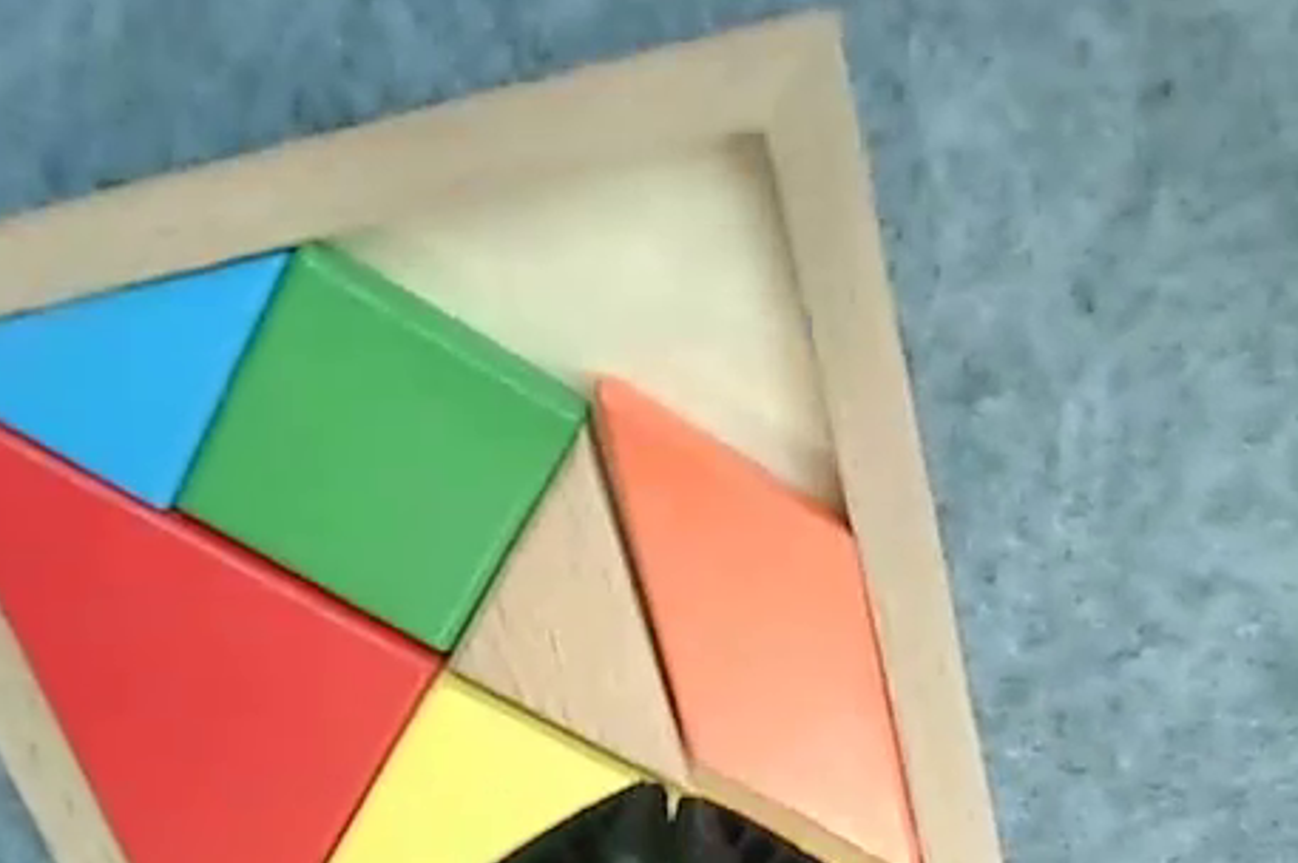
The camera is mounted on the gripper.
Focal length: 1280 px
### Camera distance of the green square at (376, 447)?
14.5 cm

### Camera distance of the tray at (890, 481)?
14.9 cm

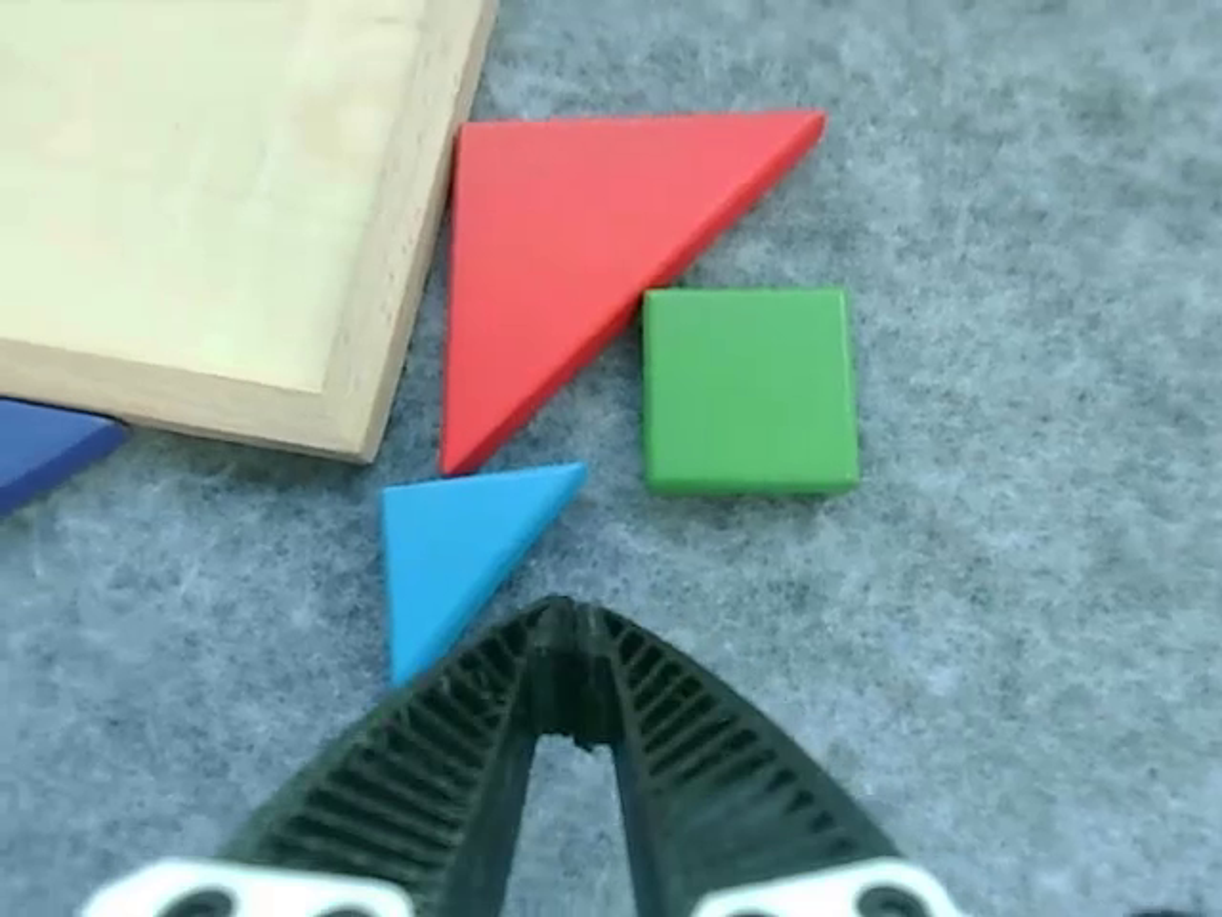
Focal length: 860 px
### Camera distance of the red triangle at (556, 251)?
15.2 cm

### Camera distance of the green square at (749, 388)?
14.3 cm

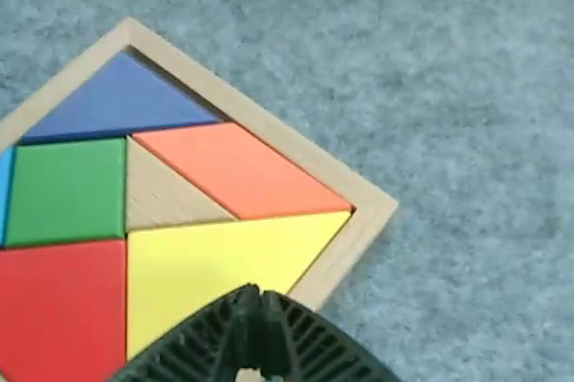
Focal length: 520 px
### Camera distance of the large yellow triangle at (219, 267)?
15.4 cm

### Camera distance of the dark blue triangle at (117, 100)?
18.0 cm

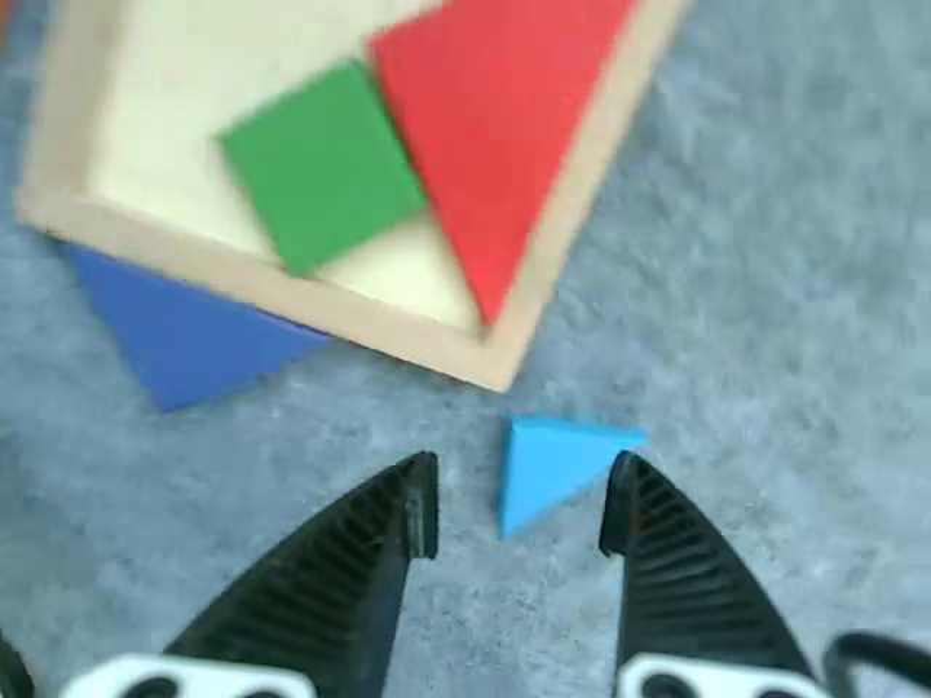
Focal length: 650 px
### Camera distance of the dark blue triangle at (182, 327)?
15.7 cm

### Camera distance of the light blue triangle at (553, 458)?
16.4 cm

